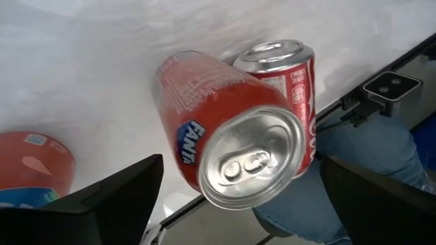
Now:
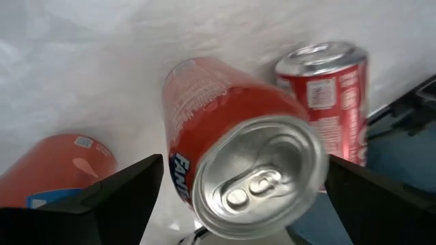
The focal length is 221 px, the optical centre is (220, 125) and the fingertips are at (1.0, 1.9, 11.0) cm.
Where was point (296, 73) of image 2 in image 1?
[253, 70]
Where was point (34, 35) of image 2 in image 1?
out of view
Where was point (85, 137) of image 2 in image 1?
[38, 135]
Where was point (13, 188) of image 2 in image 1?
out of view
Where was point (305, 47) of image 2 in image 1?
[260, 45]
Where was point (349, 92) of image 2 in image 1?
[299, 88]
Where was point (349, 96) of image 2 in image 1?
[298, 91]
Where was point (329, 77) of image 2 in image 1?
[281, 74]
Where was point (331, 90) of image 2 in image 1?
[283, 86]
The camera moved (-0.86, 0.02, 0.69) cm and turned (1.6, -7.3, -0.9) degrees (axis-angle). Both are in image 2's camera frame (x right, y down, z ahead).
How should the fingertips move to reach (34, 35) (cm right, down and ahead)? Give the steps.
Match in image 1: out of view, so can't triangulate
Depth: about 14.9 cm
Right of the camera: about -12.7 cm
Down from the camera: about -6.1 cm
Offset = (right, down, depth) - fingertips = (-12.7, -6.1, 14.9) - (1.0, 1.9, 11.0) = (-13.7, -8.0, 3.9) cm
Between the fingers? no
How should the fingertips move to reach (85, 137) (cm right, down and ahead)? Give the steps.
Match in image 1: (38, 135)
Lens distortion: small
Without the rotation = (38, 135) rotated by (-1.6, 7.3, 0.9) degrees = (81, 138)
Disparity in x = 81 - 85 = -4 px, too small to triangulate
Depth: about 17.3 cm
Right of the camera = (x - centre x) * depth / focal length = (85 - 220) * 17.3 / 221 = -10.6 cm
Down from the camera = (y - centre y) * depth / focal length = (137 - 125) * 17.3 / 221 = 0.9 cm
Offset = (right, down, depth) - fingertips = (-10.6, 0.9, 17.3) - (1.0, 1.9, 11.0) = (-11.6, -1.0, 6.3) cm
Between the fingers? no
